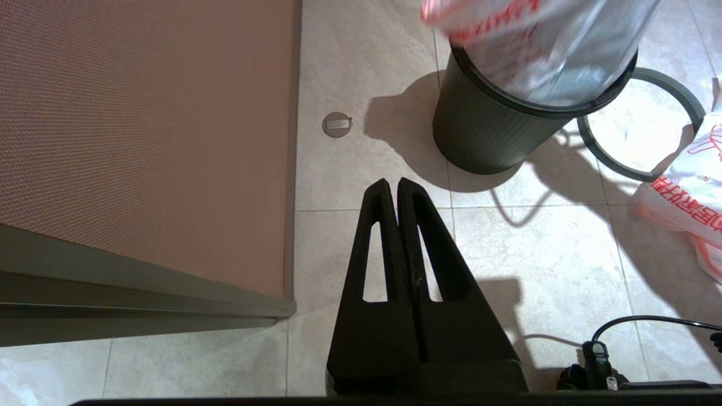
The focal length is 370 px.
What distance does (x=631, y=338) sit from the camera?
0.640 m

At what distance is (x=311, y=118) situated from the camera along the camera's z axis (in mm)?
804

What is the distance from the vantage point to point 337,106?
81.6cm

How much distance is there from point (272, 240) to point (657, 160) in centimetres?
80.5

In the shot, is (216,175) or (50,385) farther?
(50,385)

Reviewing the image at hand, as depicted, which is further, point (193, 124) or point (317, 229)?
point (317, 229)

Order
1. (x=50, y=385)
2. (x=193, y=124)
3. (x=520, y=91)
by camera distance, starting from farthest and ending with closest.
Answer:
1. (x=50, y=385)
2. (x=520, y=91)
3. (x=193, y=124)

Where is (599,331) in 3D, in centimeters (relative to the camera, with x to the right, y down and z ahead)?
(42.2, 21.9, 64.0)

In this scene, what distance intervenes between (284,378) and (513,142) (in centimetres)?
54.7

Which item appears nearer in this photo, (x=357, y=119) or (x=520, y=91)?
(x=520, y=91)

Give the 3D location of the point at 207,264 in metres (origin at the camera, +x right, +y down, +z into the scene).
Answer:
(-0.139, 0.051, 0.329)

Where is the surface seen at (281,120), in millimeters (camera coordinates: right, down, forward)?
(-142, -154, 650)

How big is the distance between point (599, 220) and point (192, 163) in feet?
2.422

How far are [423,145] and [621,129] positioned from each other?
1.439 feet

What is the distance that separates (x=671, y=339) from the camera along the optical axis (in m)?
0.639

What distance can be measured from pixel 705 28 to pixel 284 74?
0.998 metres

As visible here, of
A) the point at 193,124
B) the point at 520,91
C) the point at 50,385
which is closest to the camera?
the point at 193,124

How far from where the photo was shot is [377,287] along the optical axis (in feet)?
2.290

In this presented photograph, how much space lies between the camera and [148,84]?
24.6 cm

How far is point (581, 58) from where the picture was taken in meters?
0.397

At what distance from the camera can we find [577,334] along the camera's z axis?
64.4 cm

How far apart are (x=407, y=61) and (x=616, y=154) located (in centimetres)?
50.0

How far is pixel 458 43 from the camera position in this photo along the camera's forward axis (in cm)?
47.8
